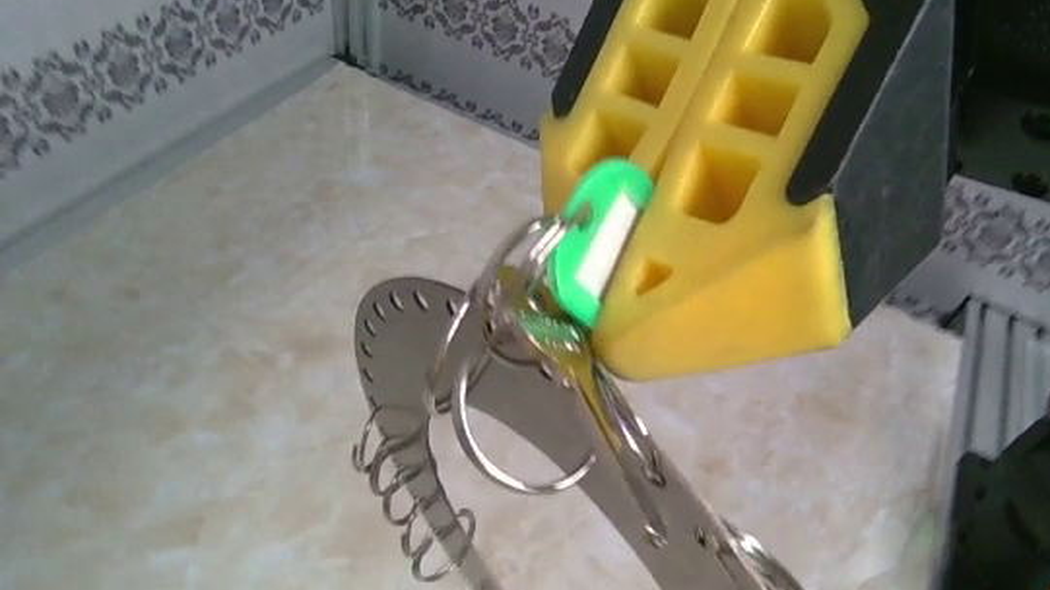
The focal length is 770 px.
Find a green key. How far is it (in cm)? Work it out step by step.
Pixel: (614, 191)
Opposite edges: (562, 305), (626, 161)
Size in pixels = sqrt((626 - 562)^2 + (305 - 161)^2) = 158 px
Real size ≈ 2.3 cm
Depth = focal length * real size / size in pixels = 770 * 2.3 / 158 = 11.2 cm
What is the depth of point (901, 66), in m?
0.10
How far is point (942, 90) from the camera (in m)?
0.11
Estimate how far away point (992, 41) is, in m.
0.12
